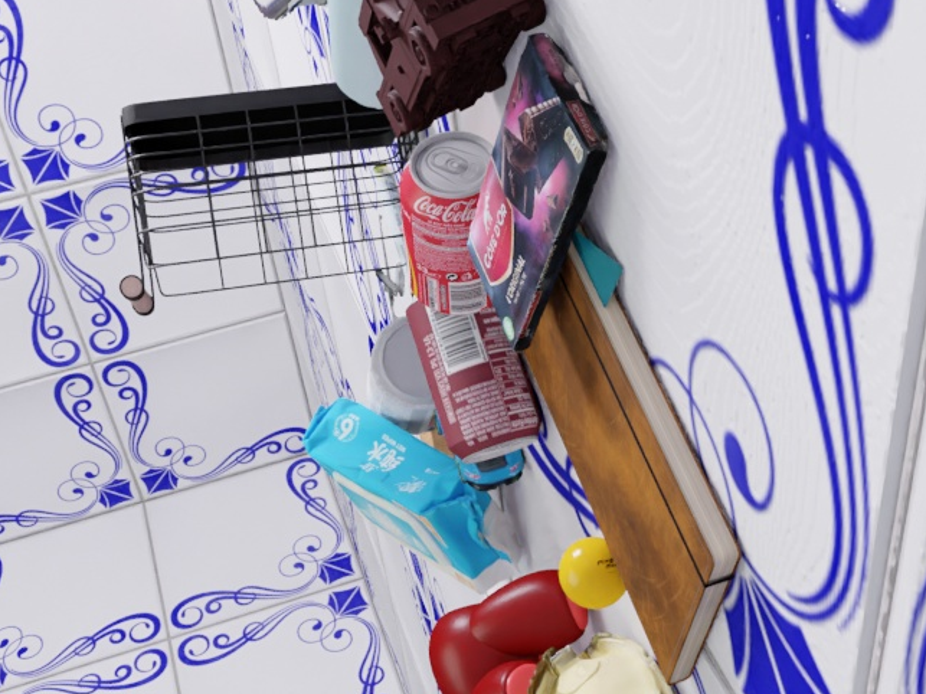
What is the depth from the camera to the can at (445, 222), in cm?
78.1
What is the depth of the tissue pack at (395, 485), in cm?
107.2
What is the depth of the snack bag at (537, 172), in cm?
63.8
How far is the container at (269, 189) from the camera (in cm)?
99.4
